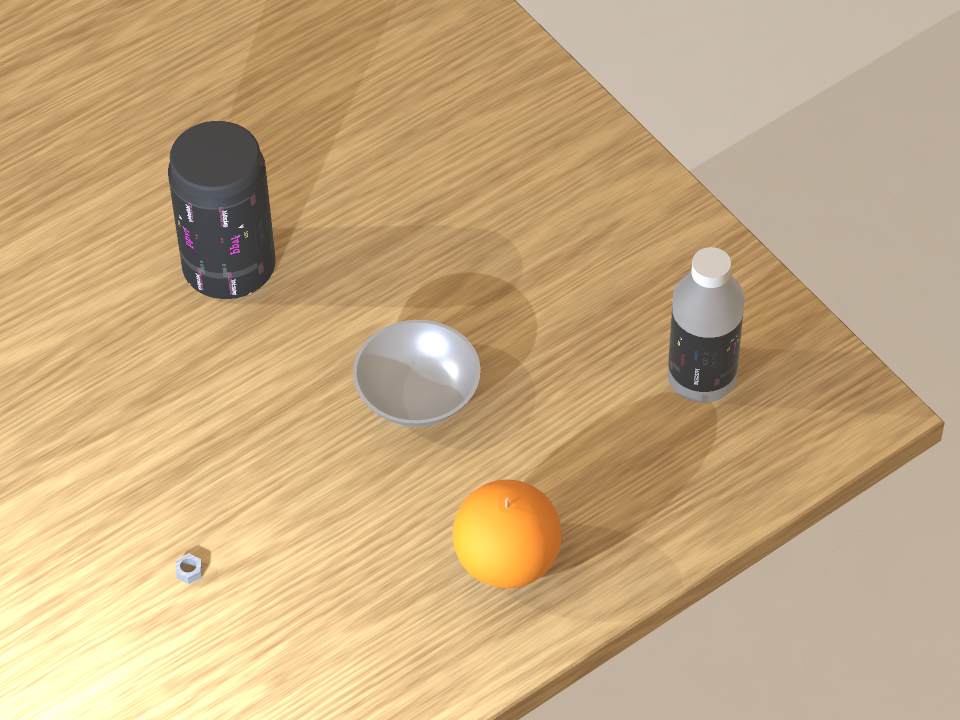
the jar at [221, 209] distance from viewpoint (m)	2.39
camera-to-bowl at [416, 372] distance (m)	2.44
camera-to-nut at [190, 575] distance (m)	2.32
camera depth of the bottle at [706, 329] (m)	2.35
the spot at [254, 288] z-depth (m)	2.49
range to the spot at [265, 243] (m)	2.46
